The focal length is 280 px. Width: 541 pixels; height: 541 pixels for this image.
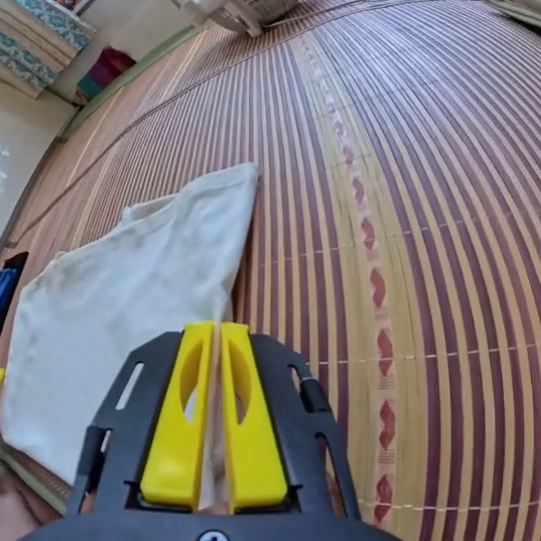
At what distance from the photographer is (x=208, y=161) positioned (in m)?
0.474

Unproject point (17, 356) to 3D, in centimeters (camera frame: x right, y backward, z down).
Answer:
(-66.5, -52.3, 20.0)

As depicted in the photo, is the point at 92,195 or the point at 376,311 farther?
the point at 92,195

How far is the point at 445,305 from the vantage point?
0.211 meters

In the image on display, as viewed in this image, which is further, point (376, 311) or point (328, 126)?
point (328, 126)

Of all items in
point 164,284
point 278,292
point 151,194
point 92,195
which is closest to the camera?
point 278,292

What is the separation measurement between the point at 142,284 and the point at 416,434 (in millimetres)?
379

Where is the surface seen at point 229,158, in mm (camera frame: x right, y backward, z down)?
(-61, -446, -183)

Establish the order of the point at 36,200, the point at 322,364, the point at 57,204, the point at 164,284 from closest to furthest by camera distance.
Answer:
the point at 322,364 < the point at 164,284 < the point at 57,204 < the point at 36,200

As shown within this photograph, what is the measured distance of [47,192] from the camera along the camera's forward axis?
49.03 inches

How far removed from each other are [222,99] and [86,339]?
576 mm

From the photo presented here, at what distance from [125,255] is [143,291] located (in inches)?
4.26

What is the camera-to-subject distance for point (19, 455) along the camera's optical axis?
404 millimetres

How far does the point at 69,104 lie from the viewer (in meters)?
1.980

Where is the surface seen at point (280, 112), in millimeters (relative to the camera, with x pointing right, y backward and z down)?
(26, -447, -263)

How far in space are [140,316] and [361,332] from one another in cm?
28.5

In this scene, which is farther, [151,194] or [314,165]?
[151,194]

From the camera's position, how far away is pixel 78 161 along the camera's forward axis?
1.134 metres

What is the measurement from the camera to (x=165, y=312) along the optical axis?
0.335 meters

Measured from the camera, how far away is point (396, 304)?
231 millimetres

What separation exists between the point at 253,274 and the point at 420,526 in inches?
11.15

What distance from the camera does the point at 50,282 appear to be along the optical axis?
0.544m

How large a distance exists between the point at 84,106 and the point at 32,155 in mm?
802
